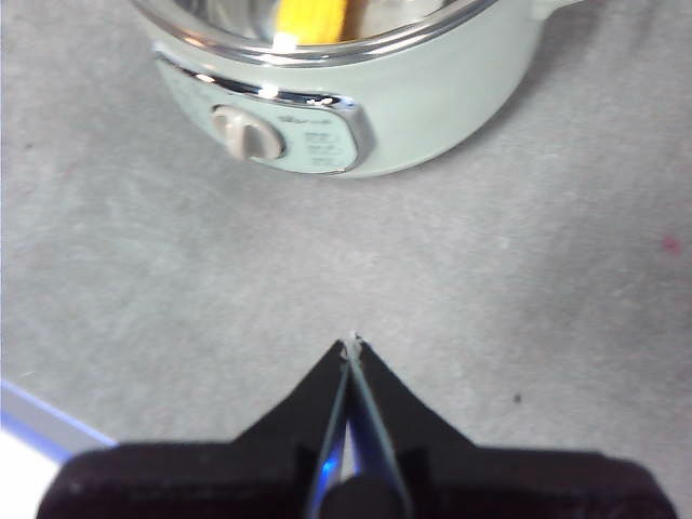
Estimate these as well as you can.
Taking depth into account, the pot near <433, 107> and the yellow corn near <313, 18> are 87mm apart.
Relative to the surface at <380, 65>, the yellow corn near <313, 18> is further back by 62mm.
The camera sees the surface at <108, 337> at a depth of 329mm.
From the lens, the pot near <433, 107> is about 251mm away.
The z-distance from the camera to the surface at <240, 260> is 333mm.
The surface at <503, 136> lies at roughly 333mm from the camera.
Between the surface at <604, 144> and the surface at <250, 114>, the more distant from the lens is the surface at <604, 144>.
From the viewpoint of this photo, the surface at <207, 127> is 280mm away.
